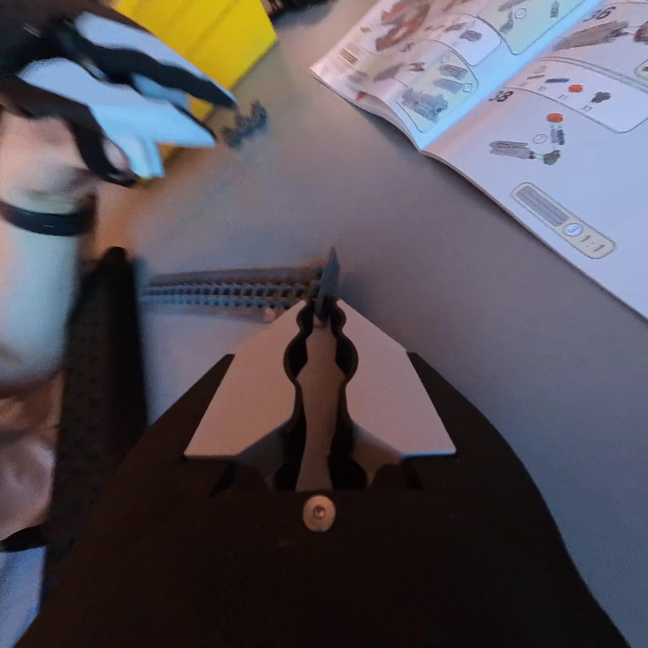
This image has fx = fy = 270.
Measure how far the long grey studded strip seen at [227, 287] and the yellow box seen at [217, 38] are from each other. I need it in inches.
Straight line: 12.3 inches.
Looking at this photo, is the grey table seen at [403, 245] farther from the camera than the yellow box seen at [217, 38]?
no
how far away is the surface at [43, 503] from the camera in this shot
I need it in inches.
Its depth is about 9.4 inches.
